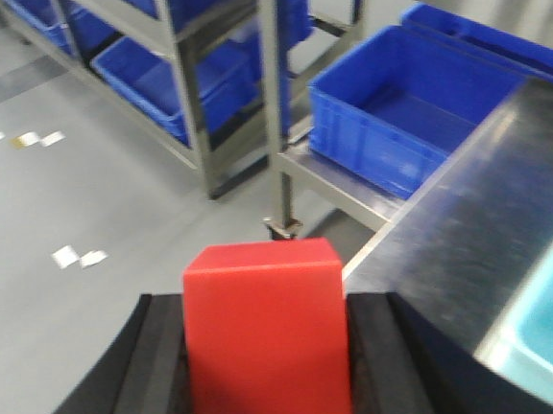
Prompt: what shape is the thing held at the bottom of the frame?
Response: boxy with rounded corners

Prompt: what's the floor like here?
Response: It's a smooth grey floor with a few small pale marks on it.

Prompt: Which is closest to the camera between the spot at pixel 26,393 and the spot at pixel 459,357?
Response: The spot at pixel 459,357 is closest.

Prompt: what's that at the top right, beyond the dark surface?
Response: It's an open blue plastic bin.

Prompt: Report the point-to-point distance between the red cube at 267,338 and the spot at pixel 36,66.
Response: It comes to 226.1 cm.

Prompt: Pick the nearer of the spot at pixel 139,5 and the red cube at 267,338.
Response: The red cube at 267,338.

